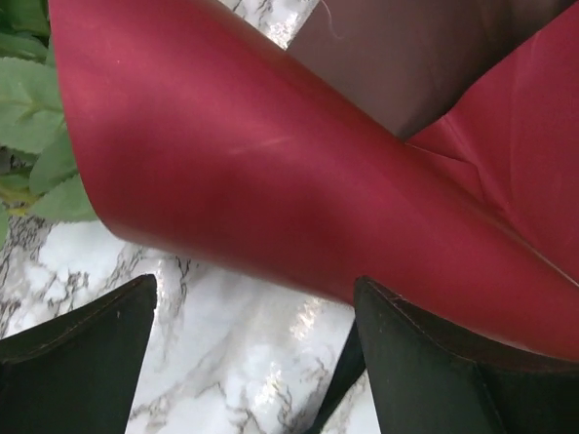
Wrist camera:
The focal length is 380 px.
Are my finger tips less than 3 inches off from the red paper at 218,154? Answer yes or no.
yes

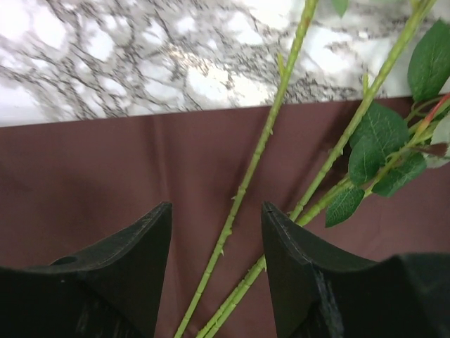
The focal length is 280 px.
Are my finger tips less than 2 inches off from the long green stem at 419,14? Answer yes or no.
no

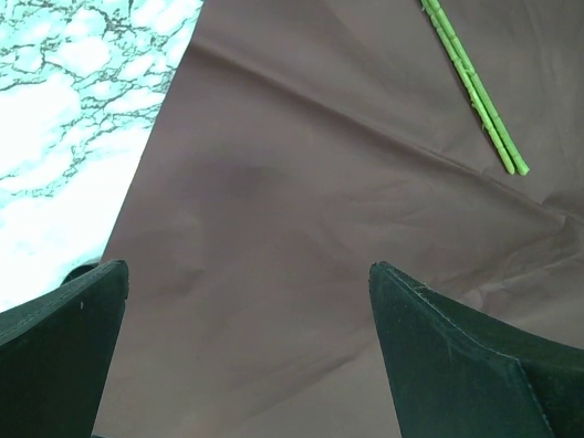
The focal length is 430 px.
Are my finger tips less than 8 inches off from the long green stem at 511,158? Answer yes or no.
no

